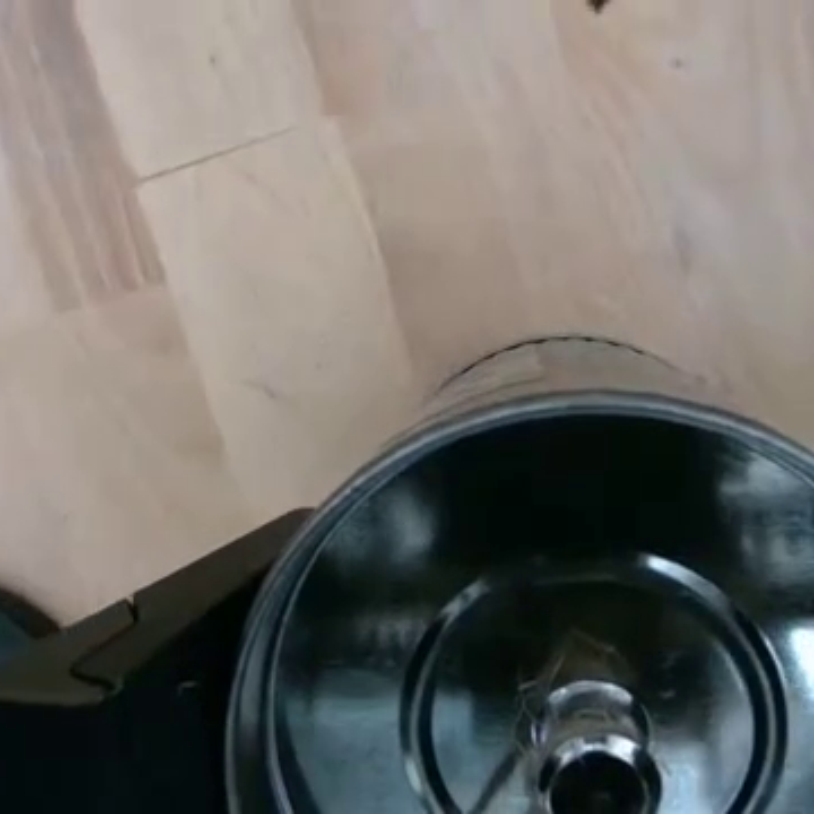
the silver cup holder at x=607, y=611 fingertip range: 0.036 m
